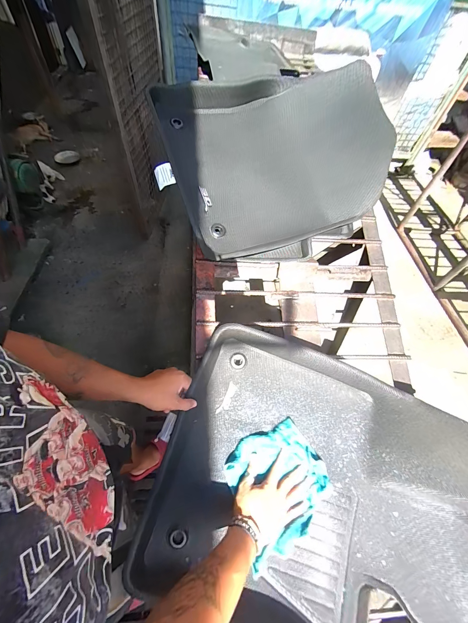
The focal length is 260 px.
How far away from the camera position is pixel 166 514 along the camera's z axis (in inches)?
20.84

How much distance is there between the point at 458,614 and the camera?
494 millimetres

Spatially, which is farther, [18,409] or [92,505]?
[92,505]

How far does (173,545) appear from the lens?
20.16 inches

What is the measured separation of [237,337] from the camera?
0.610 metres

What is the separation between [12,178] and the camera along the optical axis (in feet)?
5.788

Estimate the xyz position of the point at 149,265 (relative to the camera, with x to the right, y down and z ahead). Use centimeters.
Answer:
(-65.2, -35.4, 196.2)

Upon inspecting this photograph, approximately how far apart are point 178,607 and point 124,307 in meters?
1.575

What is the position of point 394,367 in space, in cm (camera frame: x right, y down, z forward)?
(43.4, 15.2, 69.2)

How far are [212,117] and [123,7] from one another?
1398 millimetres

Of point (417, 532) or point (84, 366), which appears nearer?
point (84, 366)

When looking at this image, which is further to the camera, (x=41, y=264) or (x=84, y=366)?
(x=41, y=264)

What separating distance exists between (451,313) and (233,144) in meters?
1.971

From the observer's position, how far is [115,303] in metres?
1.714

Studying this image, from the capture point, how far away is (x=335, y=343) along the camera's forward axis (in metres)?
1.011

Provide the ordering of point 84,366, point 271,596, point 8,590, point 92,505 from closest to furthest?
1. point 8,590
2. point 92,505
3. point 84,366
4. point 271,596

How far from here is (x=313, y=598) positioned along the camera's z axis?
515mm

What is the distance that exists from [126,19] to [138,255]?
4.467 feet

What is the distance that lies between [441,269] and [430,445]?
2283mm

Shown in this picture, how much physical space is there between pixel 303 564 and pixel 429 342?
1655mm

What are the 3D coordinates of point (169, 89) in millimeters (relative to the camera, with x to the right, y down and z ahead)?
(-178, -615, 708)

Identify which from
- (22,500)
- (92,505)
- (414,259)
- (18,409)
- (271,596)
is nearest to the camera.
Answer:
(22,500)

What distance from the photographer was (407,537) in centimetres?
54.7
